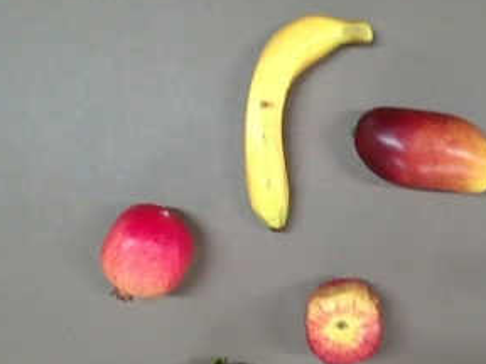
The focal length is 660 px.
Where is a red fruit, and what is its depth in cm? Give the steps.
Position in the image: (147, 246)
Edge pixels: (147, 204), (147, 297)
Span in the image = 297 - 204 = 93 px
True span: about 7.7 cm
Distance = focal length * true span / span in the image = 660 * 7.7 / 93 = 54.6 cm
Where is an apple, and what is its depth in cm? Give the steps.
Position in the image: (343, 322)
Edge pixels: (306, 322), (380, 322)
Span in the image = 380 - 306 = 74 px
True span: about 6.1 cm
Distance = focal length * true span / span in the image = 660 * 6.1 / 74 = 54.4 cm
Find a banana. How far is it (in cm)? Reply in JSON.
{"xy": [306, 39], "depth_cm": 54.3}
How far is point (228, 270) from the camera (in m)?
0.595
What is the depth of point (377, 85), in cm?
57.4
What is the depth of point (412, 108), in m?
0.540
